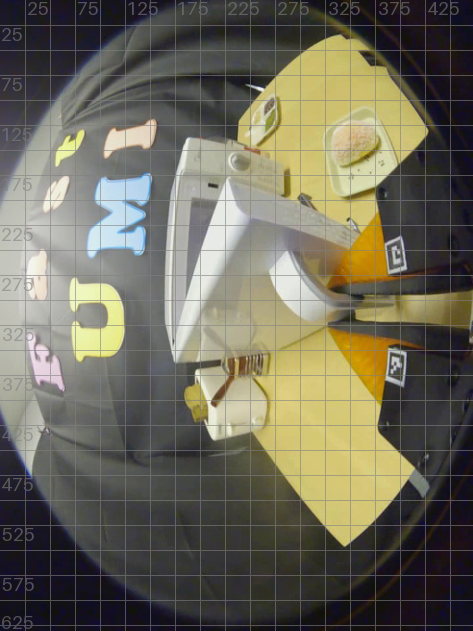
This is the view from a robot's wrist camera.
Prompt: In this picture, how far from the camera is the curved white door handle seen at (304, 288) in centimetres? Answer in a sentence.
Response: Measured from the camera, the curved white door handle seen at (304, 288) is 10.6 cm away.

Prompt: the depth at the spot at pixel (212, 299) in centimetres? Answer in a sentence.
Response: The camera sees the spot at pixel (212, 299) at a depth of 14.9 cm.

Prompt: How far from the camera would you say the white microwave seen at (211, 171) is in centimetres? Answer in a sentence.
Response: From the viewpoint of this photo, the white microwave seen at (211, 171) is 32.6 cm away.

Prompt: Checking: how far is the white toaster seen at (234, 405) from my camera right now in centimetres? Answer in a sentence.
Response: The white toaster seen at (234, 405) is at a depth of 50.0 cm.

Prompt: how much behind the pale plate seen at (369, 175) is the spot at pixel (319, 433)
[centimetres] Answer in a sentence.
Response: The range offset of the spot at pixel (319, 433) beyond the pale plate seen at (369, 175) is 13.9 cm.

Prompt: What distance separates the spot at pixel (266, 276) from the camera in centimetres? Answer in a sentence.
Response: From where the picture was taken, the spot at pixel (266, 276) is about 13.1 cm away.

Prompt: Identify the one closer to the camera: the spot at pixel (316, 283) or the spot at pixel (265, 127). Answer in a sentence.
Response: Of the spot at pixel (265, 127) and the spot at pixel (316, 283), the one nearer the lens is the spot at pixel (316, 283).

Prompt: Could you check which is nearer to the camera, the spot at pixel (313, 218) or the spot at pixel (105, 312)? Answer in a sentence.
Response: Between the spot at pixel (313, 218) and the spot at pixel (105, 312), the one closer to the camera is the spot at pixel (313, 218).

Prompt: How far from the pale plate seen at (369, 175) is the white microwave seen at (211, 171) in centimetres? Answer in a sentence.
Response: Between the white microwave seen at (211, 171) and the pale plate seen at (369, 175), the distance is 31.8 cm.

